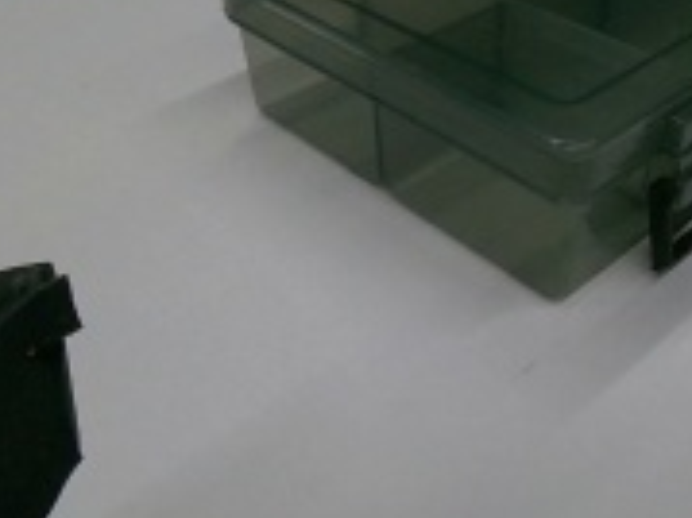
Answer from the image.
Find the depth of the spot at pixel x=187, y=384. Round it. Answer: Approx. 19 cm.
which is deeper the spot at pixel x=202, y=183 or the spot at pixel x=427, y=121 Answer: The spot at pixel x=202, y=183.
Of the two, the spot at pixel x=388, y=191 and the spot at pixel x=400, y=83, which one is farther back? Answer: The spot at pixel x=388, y=191.
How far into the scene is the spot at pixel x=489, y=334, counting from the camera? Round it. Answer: Approx. 19 cm.
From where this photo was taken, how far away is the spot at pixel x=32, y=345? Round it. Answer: Approx. 9 cm.
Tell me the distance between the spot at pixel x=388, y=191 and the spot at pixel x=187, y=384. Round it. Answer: Approx. 8 cm.
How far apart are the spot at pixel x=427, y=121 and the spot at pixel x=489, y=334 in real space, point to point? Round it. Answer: Approx. 5 cm.
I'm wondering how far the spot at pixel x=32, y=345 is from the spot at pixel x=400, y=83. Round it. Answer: Approx. 13 cm.
